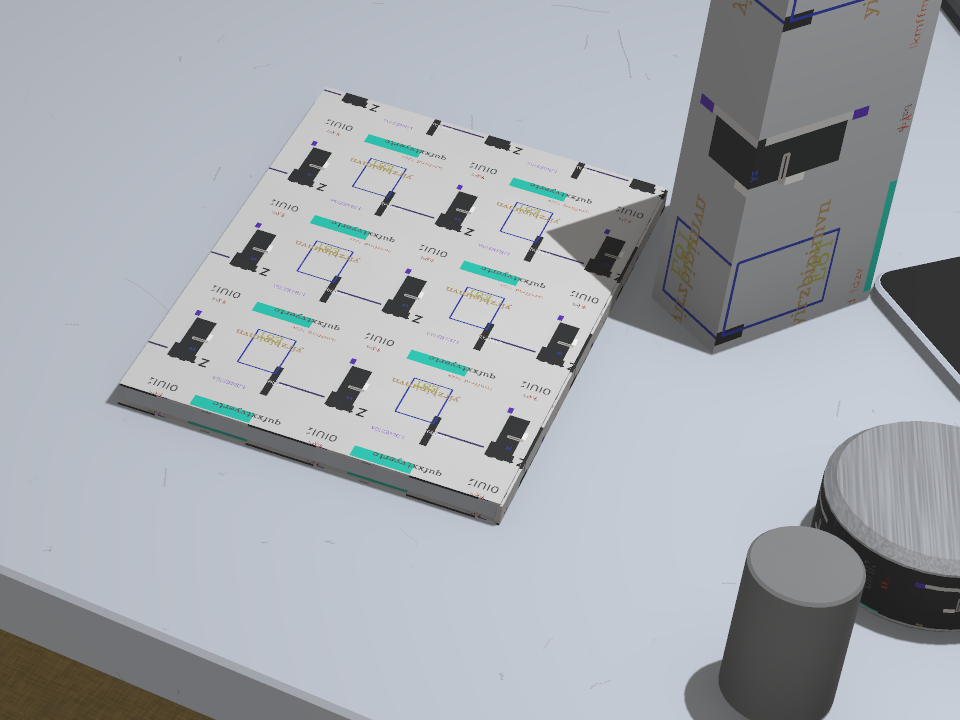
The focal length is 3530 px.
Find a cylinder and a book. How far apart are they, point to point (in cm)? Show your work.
Cylinder: at (791, 624), depth ≈ 119.3 cm
Book: at (400, 304), depth ≈ 136.8 cm
Offset in the image plane ≈ 17.6 cm
Depth offset = 136.8 - 119.3 = 17.5 cm
Total distance = √(offset in the image plane² + depth offset²) = √(17.6² + 17.5²) = 24.8 cm
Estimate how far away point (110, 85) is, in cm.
147.6
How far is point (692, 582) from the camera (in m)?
1.278
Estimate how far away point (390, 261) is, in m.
1.389
